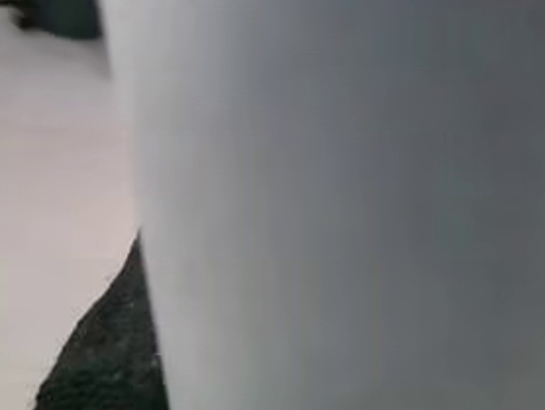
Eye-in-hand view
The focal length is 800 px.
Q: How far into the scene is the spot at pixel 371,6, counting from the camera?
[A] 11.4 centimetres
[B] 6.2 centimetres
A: B
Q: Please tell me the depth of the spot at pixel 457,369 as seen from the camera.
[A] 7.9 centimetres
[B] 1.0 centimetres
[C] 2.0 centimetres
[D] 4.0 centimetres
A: A
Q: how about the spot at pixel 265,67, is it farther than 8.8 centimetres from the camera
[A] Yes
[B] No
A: B
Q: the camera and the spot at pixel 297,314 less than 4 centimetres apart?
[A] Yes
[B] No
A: B
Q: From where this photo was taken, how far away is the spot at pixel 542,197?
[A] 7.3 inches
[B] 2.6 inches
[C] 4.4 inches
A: B
